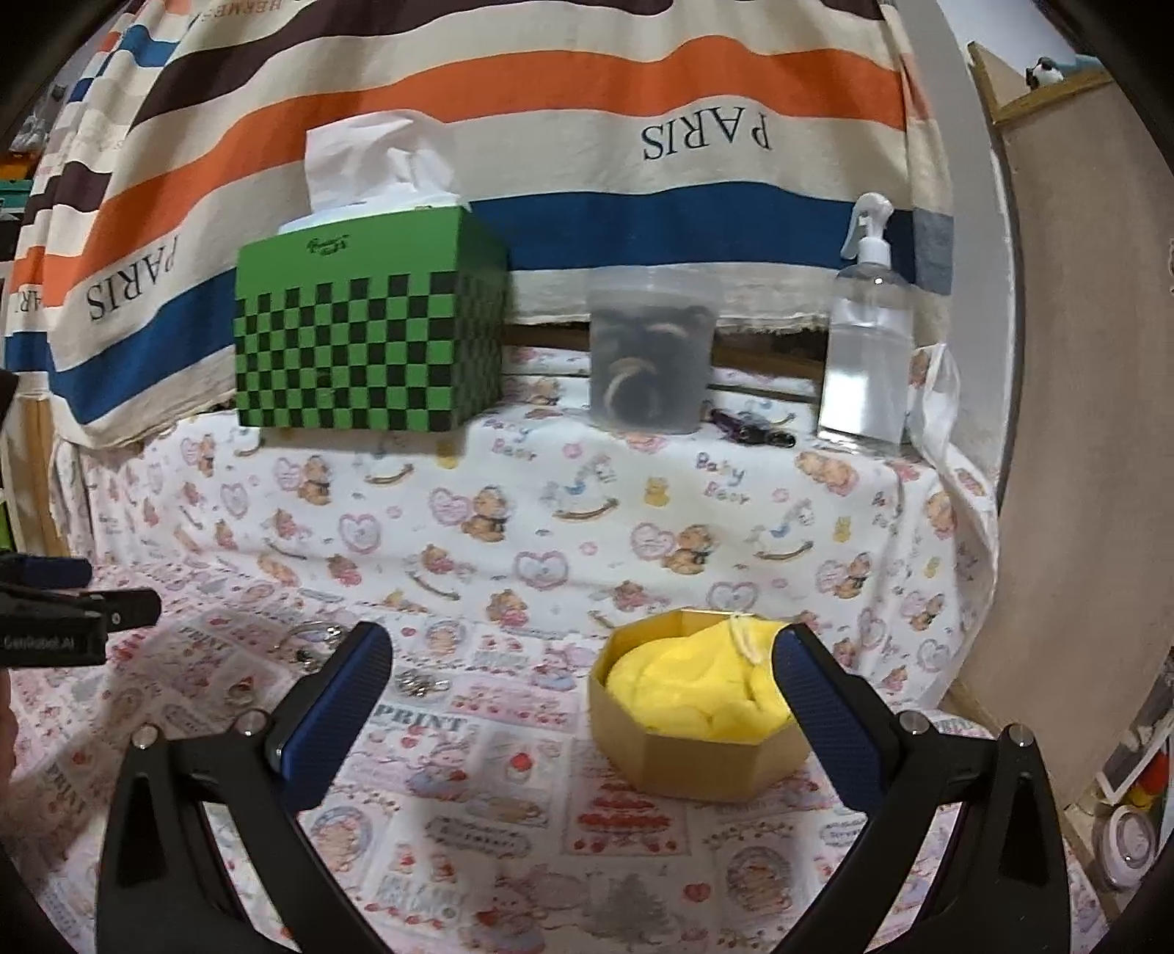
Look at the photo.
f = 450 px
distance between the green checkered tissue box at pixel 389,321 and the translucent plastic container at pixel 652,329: 6.2 in.
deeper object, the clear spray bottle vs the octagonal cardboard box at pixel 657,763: The clear spray bottle.
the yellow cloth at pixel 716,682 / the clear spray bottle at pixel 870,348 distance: 10.3 in.
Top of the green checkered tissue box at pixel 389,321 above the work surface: 10.2 in.
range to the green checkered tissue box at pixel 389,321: 8.9 in.
